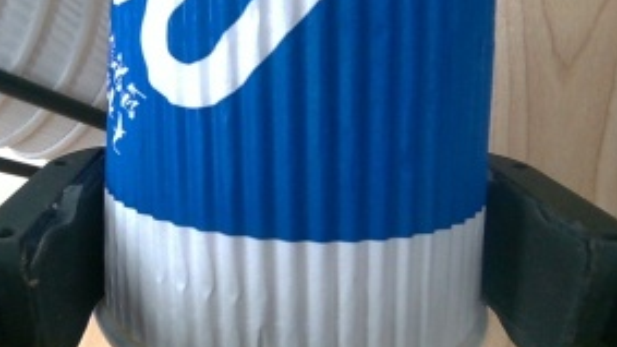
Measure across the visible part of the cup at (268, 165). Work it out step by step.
Actual size ≈ 5.3 cm
Opposite edges: (105, 159), (486, 174)
Apparent size = √((486 - 105)² + (174 - 159)²) = 381 px
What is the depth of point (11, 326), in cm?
6.4
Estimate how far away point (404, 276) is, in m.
0.059
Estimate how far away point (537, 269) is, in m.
0.065
